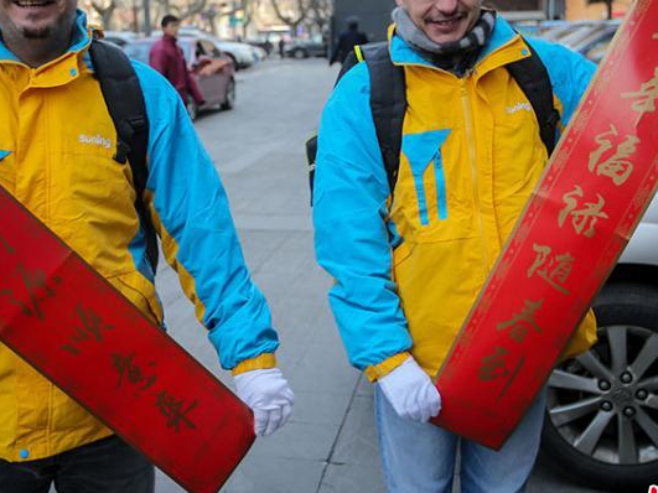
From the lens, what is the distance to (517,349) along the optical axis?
6.66 ft

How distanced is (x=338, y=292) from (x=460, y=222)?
0.34 m

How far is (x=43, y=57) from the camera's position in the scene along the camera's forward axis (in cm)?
182

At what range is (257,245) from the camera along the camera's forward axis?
678 cm

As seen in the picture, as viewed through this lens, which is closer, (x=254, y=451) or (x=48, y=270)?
(x=48, y=270)

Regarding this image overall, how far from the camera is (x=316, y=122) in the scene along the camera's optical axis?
15.3 meters

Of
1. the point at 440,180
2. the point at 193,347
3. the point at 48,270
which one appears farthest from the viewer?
the point at 193,347

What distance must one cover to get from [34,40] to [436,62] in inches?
38.2

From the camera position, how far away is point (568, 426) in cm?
319

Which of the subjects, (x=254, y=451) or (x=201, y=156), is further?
(x=254, y=451)

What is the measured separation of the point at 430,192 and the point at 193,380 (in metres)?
0.72

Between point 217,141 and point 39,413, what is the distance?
11459mm

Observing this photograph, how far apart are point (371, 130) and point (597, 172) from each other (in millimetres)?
550

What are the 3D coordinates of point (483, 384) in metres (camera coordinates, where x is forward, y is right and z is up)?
(2.02, 0.36, -0.32)

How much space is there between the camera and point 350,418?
151 inches

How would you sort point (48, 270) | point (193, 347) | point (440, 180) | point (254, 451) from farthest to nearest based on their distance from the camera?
1. point (193, 347)
2. point (254, 451)
3. point (440, 180)
4. point (48, 270)

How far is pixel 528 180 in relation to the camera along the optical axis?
2.10 m

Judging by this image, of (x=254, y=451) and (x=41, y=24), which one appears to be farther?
(x=254, y=451)

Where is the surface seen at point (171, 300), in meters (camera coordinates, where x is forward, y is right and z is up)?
(5.47, -1.04, -0.36)

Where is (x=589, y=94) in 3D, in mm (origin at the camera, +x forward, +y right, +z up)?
(2099, 637, 375)

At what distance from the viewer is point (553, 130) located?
2169mm

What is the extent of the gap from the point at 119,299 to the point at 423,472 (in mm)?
919

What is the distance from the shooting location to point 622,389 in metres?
3.09
